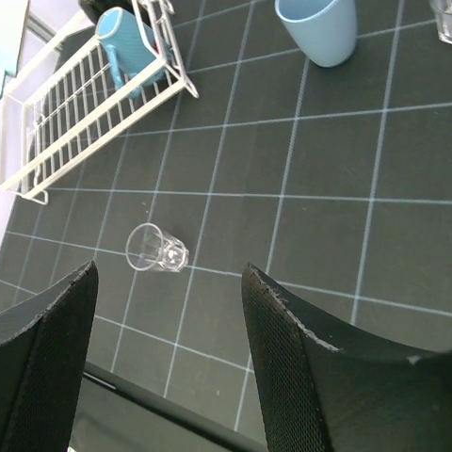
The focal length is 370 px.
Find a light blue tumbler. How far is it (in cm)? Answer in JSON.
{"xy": [321, 25], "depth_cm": 39.9}
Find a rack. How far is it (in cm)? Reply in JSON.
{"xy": [52, 124], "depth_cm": 81.6}
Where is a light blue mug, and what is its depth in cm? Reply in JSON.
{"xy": [116, 32], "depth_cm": 52.6}
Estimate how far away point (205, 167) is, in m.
0.553
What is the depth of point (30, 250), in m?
0.768
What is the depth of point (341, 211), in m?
0.420
